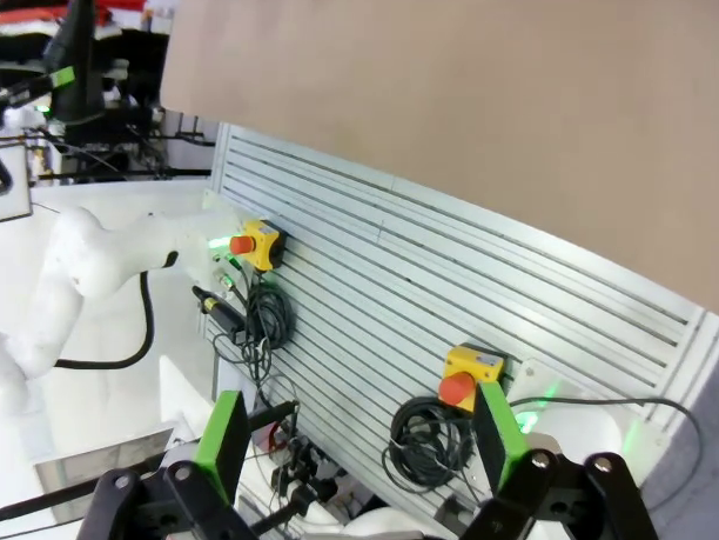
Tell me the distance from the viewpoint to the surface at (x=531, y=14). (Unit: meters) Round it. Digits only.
0.35
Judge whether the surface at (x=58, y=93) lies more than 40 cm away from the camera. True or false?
True
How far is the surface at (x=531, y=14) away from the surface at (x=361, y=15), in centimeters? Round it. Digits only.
23
